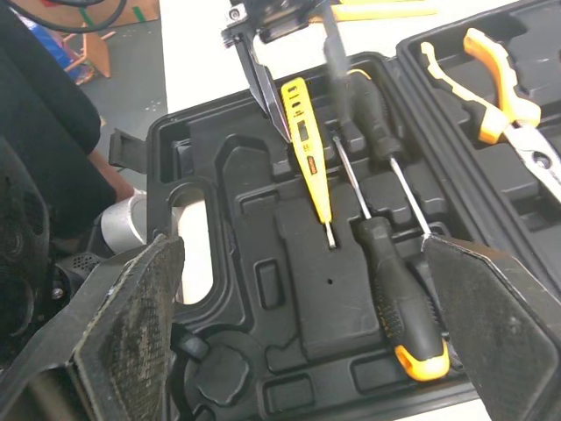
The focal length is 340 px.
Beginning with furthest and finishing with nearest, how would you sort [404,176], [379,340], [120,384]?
[404,176] → [379,340] → [120,384]

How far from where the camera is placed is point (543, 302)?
0.06 m

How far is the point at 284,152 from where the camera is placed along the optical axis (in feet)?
0.78

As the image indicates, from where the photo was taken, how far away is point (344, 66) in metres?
0.23

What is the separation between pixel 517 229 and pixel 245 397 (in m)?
0.16

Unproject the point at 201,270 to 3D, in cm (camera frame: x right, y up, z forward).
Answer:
(-4.9, -3.8, 22.1)

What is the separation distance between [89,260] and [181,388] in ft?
0.68

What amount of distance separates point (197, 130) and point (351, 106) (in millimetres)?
117

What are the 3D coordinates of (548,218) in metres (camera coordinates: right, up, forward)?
(0.143, -0.004, 0.180)

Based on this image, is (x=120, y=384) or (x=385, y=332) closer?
(x=120, y=384)

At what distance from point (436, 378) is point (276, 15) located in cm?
21.9

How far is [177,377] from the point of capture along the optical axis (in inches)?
7.05

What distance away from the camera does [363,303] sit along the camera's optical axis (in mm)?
181

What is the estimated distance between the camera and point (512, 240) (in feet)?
0.56

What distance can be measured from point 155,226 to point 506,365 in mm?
200

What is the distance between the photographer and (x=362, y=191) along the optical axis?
21.3 centimetres

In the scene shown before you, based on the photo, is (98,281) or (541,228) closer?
(98,281)

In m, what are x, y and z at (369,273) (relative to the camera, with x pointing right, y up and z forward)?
(0.050, -0.034, 0.188)

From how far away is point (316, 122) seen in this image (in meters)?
0.24

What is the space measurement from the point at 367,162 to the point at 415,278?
84 mm

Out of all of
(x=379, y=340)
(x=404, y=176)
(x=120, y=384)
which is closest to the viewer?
(x=120, y=384)

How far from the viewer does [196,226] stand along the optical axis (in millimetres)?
237
